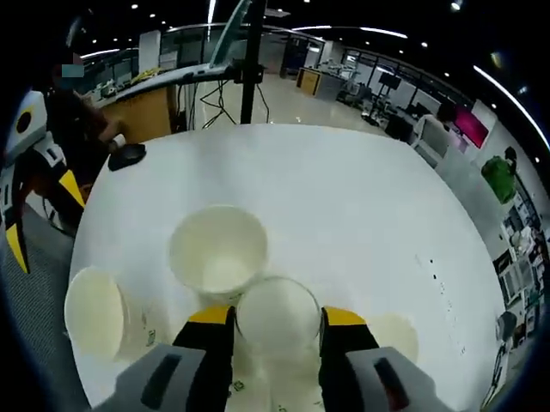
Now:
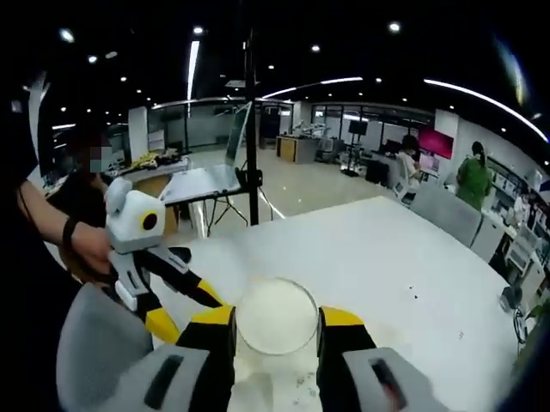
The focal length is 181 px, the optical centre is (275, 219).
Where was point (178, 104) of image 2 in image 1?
[196, 27]
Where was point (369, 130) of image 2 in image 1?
[401, 88]
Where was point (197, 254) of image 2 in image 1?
[152, 152]
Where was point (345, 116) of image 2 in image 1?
[378, 68]
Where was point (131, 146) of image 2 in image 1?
[139, 68]
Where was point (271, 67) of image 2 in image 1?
[306, 1]
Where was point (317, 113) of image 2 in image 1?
[349, 57]
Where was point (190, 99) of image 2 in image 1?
[211, 23]
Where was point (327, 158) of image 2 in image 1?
[350, 101]
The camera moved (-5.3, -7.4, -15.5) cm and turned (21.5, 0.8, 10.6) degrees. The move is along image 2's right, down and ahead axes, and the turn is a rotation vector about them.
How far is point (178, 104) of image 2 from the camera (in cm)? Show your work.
Match in image 1: (196, 27)
Lens distortion: too large to triangulate
Depth ≈ 400.5 cm
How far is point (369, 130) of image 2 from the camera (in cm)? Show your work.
Match in image 1: (401, 88)
Lens distortion: too large to triangulate
Depth ≈ 420.9 cm
